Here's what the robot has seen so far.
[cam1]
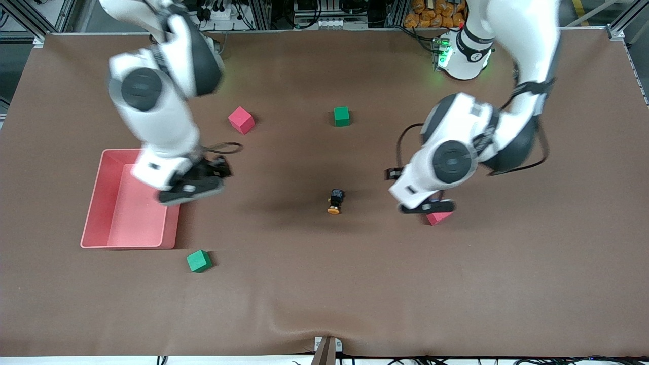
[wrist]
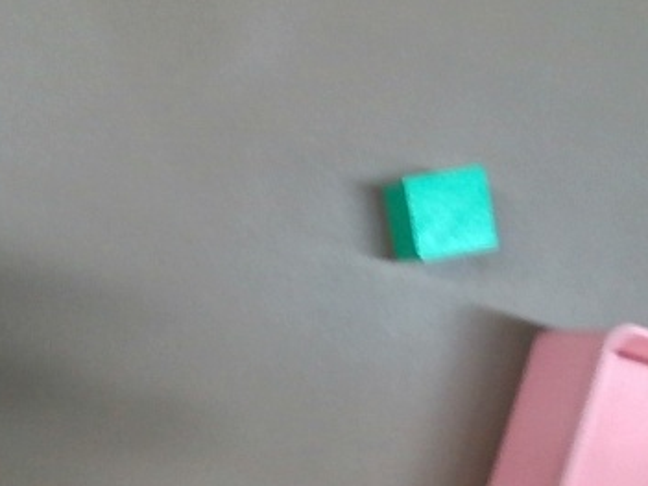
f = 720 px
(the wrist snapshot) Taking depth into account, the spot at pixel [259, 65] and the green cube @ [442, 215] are 5.7 inches apart.
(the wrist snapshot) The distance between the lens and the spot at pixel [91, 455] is 16.8 inches.
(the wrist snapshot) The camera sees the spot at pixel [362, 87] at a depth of 18.2 inches.
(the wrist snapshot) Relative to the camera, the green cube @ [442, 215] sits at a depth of 16.6 inches.
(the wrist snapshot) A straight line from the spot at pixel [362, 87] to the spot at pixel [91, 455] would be 11.3 inches long.
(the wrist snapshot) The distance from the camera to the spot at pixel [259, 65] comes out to 17.8 inches.
